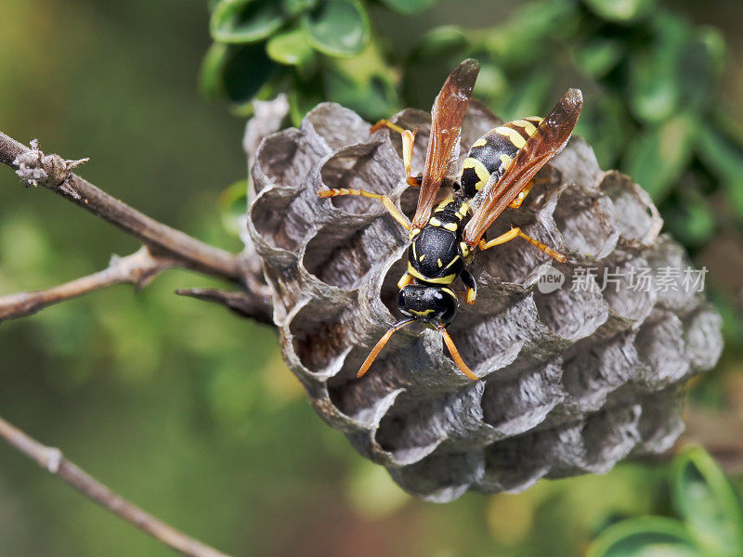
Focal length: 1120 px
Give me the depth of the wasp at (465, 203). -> 3.0 in
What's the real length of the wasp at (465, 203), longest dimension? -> 0.9 in
